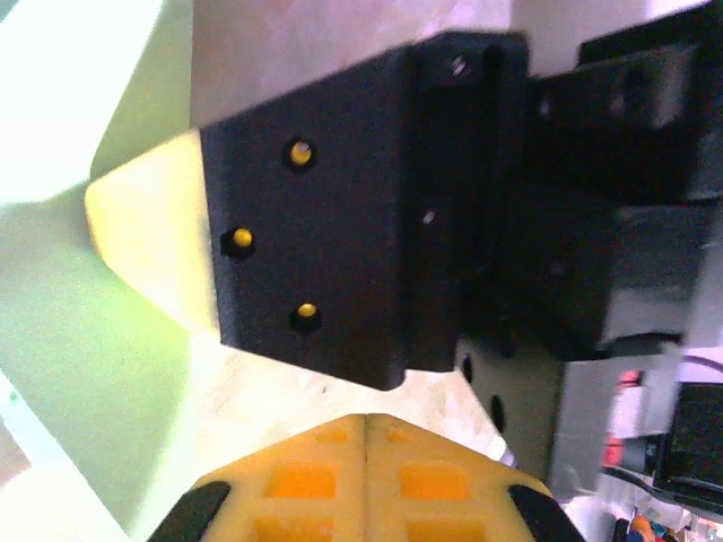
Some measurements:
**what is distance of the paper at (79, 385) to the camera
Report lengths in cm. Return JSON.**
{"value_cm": 9.6}

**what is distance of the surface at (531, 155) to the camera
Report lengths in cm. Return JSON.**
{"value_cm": 8.0}

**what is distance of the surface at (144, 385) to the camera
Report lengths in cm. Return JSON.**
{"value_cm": 10.6}

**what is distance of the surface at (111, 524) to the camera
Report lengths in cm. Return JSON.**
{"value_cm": 10.3}

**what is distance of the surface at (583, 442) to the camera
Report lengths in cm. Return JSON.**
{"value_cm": 6.5}

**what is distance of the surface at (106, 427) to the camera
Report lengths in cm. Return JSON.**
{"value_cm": 10.1}

